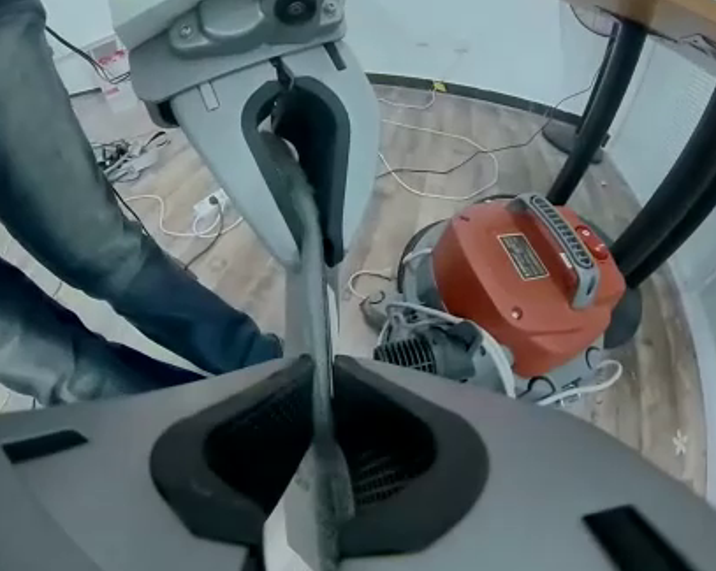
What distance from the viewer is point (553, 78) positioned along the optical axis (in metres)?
1.22

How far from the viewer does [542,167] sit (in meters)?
1.13

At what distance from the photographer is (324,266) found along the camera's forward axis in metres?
0.13

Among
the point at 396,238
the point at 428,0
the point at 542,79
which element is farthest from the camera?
the point at 542,79

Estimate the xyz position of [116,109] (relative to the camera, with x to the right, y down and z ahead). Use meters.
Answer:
(-2.172, -1.483, 1.455)

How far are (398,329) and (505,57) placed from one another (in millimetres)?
1940

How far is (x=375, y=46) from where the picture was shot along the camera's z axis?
4.414ft

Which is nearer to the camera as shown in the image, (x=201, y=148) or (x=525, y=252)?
(x=201, y=148)

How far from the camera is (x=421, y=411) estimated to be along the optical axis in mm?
72

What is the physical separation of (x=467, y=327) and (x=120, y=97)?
3117 mm

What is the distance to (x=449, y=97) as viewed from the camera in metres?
1.48

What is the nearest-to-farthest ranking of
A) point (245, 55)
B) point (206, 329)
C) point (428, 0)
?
point (245, 55)
point (206, 329)
point (428, 0)

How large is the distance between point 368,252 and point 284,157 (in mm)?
682

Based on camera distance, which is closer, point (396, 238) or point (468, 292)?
point (468, 292)

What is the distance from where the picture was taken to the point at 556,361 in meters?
0.26

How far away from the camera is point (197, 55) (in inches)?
2.71

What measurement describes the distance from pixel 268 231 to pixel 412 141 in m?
1.29

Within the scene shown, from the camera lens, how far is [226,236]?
0.80 meters

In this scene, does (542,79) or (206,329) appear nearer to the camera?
(206,329)

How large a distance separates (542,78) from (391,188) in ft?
4.90

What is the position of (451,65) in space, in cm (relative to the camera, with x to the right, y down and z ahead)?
(68.2, -142.8, 136.6)

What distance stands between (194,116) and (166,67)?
25 millimetres

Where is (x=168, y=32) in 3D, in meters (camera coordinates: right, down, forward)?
(-0.076, -0.098, 0.059)
